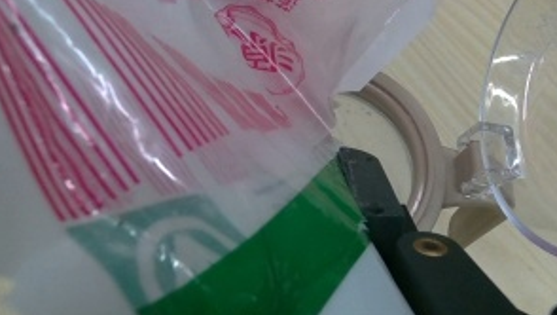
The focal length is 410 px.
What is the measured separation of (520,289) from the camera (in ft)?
0.651

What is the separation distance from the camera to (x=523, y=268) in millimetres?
203

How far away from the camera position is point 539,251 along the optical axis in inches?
8.12

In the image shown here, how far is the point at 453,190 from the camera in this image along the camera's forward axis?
128 mm

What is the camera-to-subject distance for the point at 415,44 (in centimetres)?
26.4

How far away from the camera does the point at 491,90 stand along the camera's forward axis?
113 millimetres

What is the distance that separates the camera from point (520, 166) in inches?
4.38

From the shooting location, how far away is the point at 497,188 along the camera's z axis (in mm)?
111

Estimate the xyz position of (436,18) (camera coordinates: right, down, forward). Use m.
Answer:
(0.108, -0.095, 0.274)

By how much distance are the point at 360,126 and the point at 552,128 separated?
16.8 cm

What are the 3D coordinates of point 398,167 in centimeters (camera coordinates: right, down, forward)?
(4.0, 0.3, 13.5)

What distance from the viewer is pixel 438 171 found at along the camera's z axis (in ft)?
0.414

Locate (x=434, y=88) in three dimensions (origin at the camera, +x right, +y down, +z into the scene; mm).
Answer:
(97, -43, 249)
